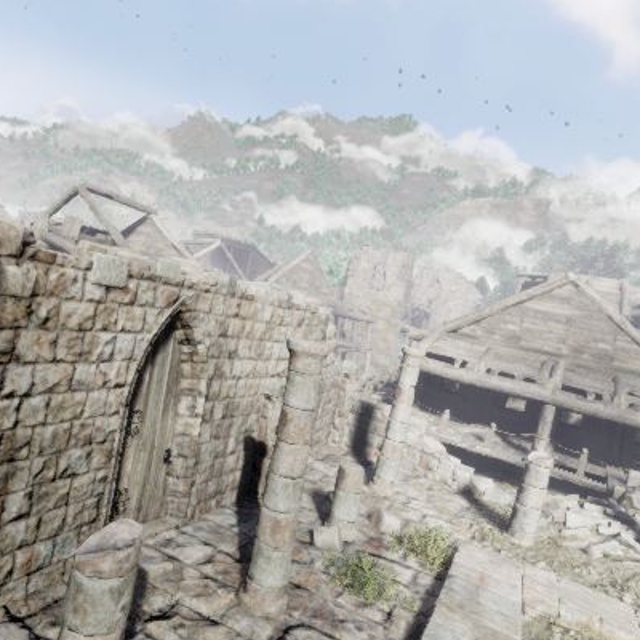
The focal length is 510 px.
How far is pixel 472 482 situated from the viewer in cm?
1585

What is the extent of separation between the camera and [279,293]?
471 inches

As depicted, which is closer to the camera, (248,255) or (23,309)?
(23,309)

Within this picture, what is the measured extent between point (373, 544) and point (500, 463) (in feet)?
33.3

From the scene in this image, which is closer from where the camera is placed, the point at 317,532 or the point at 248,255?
the point at 317,532

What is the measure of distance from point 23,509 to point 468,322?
1733 cm

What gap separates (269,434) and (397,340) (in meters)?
41.8

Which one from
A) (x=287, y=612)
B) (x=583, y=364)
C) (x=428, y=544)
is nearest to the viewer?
(x=287, y=612)

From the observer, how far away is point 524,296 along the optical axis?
777 inches

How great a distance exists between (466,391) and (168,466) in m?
13.7

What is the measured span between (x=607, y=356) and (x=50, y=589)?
59.5 feet

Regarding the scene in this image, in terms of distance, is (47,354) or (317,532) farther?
(317,532)

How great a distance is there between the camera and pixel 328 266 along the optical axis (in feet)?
211

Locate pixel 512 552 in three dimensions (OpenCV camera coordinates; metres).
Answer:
(4.31, 5.26, 12.12)

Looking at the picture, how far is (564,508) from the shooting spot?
563 inches

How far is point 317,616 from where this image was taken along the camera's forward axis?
774 cm

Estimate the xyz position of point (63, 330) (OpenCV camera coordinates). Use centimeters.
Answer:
(-331, 14, 634)

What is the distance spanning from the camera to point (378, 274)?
57.7 meters

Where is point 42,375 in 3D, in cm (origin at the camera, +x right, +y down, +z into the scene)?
(-350, 70, 621)

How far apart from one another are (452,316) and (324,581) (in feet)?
220

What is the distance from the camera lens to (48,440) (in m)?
6.53

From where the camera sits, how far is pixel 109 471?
765 centimetres

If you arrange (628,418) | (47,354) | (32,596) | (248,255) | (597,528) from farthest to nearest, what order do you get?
(248,255) > (628,418) > (597,528) > (32,596) > (47,354)
